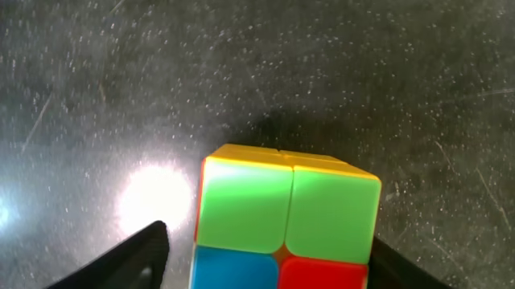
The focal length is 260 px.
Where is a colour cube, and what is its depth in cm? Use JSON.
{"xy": [288, 201], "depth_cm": 7.3}
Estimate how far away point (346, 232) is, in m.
0.074
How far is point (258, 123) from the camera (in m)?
0.121
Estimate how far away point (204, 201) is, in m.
0.073
